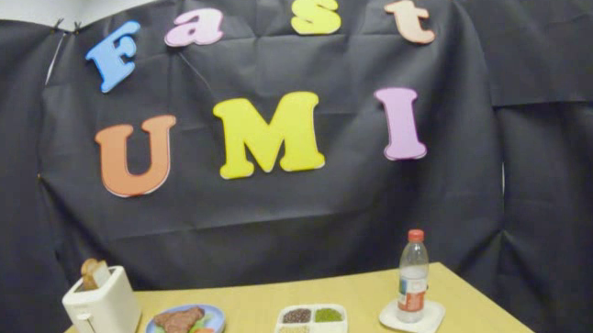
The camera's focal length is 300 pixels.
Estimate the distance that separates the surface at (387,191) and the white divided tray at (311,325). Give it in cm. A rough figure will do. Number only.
63
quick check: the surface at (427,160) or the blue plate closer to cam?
blue plate
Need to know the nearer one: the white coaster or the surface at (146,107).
white coaster
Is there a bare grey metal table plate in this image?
No.
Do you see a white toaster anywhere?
Yes.
